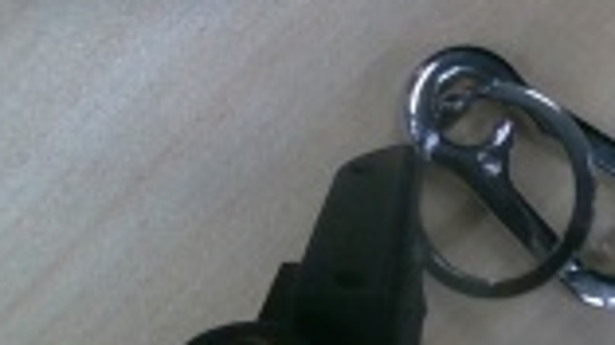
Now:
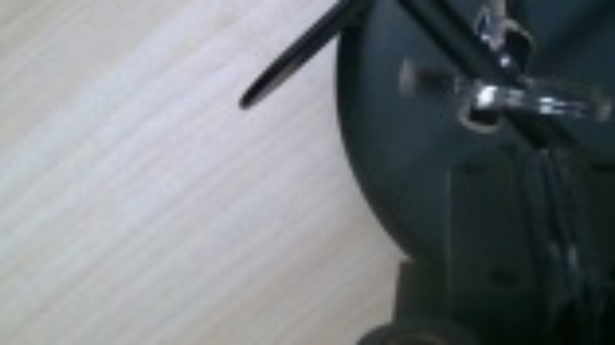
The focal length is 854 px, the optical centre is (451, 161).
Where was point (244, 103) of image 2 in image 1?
out of view
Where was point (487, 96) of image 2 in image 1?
moved
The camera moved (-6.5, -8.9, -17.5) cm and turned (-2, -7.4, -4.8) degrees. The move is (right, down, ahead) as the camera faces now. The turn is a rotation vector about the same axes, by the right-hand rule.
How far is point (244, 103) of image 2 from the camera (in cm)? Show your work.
Same point in image 1: out of view, so can't triangulate
Depth ≈ 28.6 cm
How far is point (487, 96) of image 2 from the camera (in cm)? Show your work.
Same point in image 1: it moved, so can't triangulate
Depth ≈ 14.5 cm
